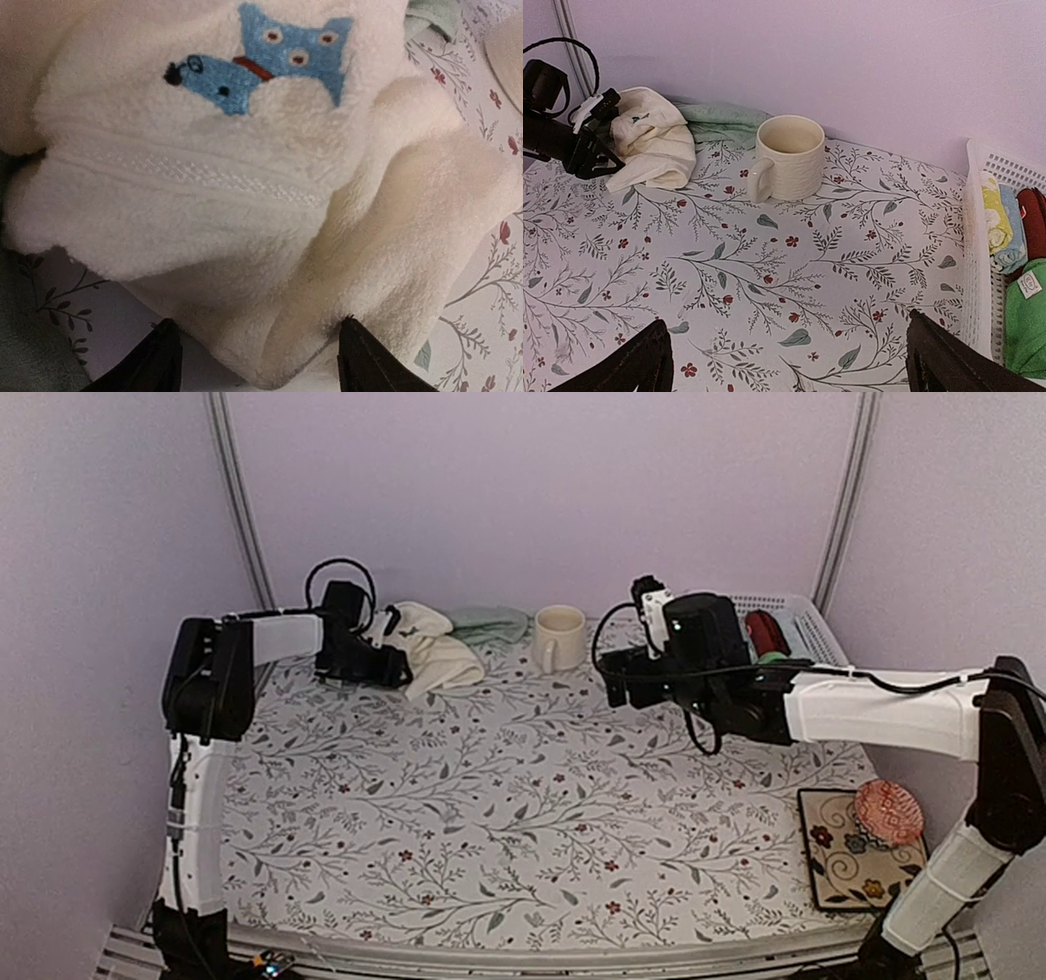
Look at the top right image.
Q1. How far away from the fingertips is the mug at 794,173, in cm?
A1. 27.3

